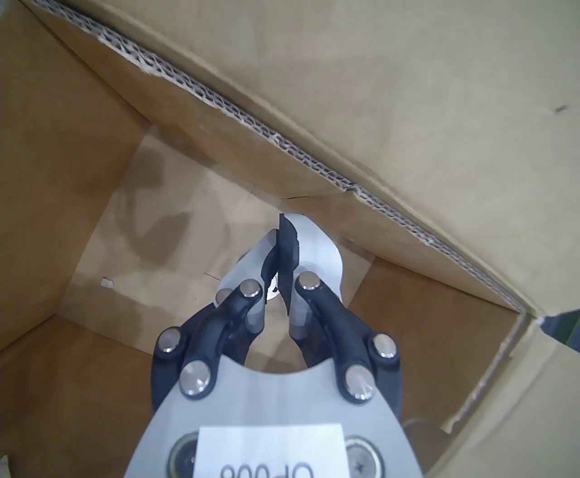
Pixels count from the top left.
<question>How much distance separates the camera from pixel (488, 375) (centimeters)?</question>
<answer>About 12.2 cm.</answer>
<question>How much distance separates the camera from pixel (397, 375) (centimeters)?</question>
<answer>About 6.3 cm.</answer>
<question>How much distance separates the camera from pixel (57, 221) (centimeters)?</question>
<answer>About 15.7 cm.</answer>
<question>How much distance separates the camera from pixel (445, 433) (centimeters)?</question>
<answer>About 12.7 cm.</answer>
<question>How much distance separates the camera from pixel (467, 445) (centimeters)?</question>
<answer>About 12.0 cm.</answer>
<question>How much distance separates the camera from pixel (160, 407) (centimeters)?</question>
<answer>About 5.3 cm.</answer>
